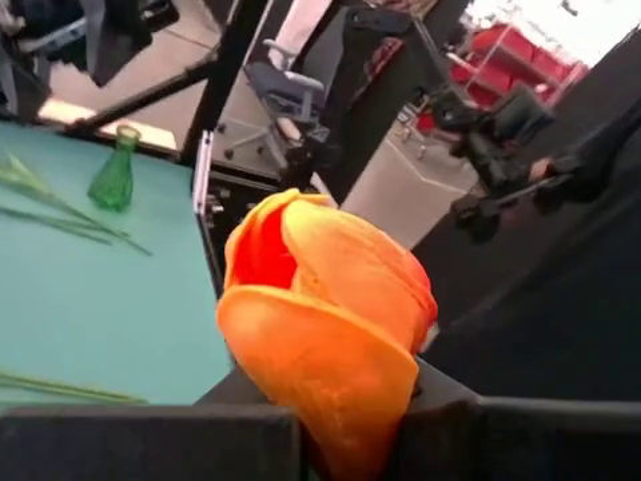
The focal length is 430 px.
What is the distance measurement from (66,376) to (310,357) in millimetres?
456

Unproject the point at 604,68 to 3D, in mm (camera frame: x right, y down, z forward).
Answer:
(1256, -763, 2039)

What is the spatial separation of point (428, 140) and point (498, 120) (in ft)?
14.677

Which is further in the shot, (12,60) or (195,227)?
(195,227)

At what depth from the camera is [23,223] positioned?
1.762 feet

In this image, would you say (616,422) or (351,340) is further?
(351,340)

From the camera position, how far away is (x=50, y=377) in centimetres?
40.9

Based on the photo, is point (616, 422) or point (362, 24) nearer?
point (616, 422)

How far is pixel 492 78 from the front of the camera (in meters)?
4.522

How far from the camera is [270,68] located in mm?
2871

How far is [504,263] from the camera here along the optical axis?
221.4 centimetres

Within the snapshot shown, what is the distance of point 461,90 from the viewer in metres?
0.715

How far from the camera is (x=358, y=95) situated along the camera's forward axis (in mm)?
2867

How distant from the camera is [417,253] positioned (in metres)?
2.779

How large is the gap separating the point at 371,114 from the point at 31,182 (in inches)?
95.34

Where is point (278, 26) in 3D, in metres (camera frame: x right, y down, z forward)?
(-0.371, -1.863, 3.743)

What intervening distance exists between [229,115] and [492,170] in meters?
2.979

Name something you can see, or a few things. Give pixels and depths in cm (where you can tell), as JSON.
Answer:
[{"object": "bud", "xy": [351, 400]}, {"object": "green vase", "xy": [115, 170], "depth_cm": 62.1}]
